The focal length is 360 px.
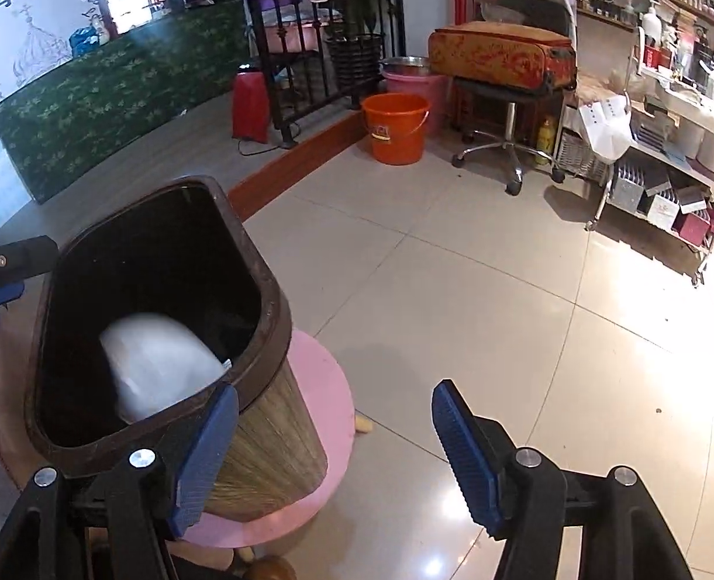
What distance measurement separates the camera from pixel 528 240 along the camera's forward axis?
1.13 m

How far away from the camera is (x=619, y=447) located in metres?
0.64

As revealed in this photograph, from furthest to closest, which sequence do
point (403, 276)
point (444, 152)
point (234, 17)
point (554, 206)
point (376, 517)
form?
point (234, 17) → point (444, 152) → point (554, 206) → point (403, 276) → point (376, 517)

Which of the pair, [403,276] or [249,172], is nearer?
[403,276]

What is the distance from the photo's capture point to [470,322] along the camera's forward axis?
0.93m

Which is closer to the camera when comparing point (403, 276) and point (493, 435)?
point (493, 435)

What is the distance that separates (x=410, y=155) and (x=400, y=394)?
1085 mm

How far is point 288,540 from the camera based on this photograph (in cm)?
59.8

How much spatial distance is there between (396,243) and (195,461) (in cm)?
112.3

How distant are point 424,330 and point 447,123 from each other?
1.34 m

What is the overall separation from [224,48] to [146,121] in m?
0.82

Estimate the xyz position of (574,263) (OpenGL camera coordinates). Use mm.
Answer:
(722, 90, -1040)

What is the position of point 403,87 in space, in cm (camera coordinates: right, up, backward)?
(23.1, 96.2, -151.6)

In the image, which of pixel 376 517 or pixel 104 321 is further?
pixel 376 517

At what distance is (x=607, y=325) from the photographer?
871mm

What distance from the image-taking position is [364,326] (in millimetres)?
951

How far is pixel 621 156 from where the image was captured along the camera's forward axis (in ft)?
2.91

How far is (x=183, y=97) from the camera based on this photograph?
2.06 meters

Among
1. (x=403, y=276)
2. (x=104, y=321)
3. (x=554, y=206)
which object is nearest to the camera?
(x=104, y=321)

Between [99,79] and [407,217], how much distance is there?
206.2 cm

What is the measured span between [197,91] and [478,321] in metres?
2.41

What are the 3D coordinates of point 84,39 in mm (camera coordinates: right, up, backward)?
(-1790, 1717, -1436)

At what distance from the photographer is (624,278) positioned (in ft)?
3.20
